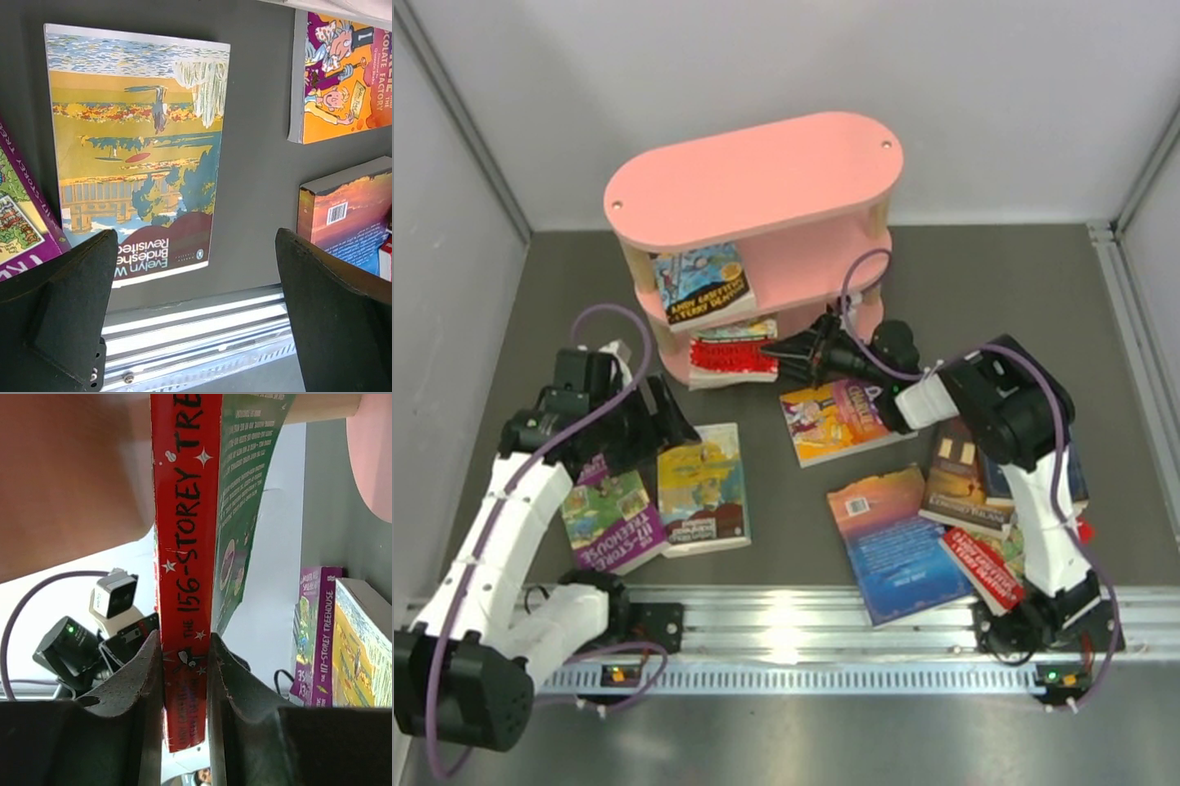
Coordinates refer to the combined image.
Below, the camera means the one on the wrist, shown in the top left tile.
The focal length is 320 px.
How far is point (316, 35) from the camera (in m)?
0.28
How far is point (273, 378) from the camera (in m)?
0.50
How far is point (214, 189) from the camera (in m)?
0.28
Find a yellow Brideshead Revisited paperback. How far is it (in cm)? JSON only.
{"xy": [136, 147], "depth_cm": 23.3}
